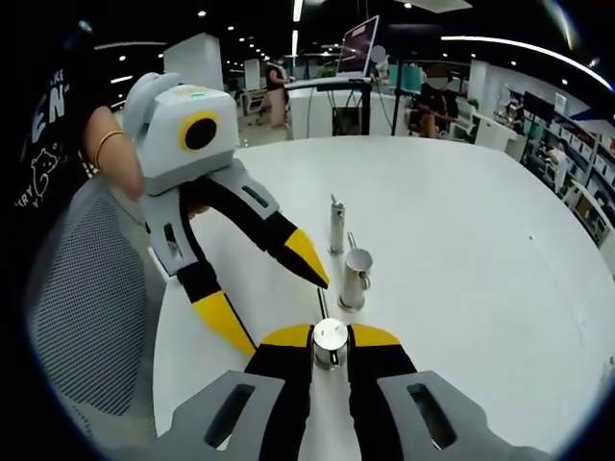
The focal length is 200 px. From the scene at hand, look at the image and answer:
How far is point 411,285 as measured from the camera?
0.192m

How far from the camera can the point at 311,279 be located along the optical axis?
0.151m

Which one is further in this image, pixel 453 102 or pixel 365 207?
pixel 453 102

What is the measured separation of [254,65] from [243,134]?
8.277 feet

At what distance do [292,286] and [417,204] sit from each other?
0.228 meters

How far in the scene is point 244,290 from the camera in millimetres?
194

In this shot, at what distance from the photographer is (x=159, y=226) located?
9.9cm

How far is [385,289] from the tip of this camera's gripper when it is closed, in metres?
0.090

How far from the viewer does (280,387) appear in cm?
5.1

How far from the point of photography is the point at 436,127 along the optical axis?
5.693ft

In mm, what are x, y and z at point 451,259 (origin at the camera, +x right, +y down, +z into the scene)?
(160, 31, 212)

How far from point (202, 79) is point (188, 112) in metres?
3.972

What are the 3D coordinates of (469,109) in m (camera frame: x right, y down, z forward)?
(2.613, -2.183, 2.334)

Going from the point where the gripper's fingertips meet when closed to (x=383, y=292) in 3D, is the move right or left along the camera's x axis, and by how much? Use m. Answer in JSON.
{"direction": "right", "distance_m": 0.059}

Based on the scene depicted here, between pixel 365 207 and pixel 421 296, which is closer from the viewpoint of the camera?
pixel 421 296

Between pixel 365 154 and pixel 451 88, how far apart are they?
5665 mm

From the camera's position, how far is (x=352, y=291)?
15.3cm

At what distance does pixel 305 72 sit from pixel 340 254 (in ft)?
16.844

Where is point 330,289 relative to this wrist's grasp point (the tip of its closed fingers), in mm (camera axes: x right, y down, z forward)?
(6, -8, 69)

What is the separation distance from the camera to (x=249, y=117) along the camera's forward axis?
3526 millimetres

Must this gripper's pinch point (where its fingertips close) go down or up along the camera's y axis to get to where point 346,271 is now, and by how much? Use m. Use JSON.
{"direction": "up", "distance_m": 0.035}

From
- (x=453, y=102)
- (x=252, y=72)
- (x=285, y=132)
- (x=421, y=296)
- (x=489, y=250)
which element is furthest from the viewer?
(x=252, y=72)

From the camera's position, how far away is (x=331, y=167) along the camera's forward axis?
1.266 feet

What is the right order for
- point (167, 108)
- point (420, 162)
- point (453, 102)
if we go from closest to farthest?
point (167, 108), point (420, 162), point (453, 102)

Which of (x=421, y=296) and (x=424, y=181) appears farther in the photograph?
(x=424, y=181)

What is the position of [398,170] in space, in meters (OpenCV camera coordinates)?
(0.158, -0.129, 0.377)

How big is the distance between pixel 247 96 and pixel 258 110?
1.343ft
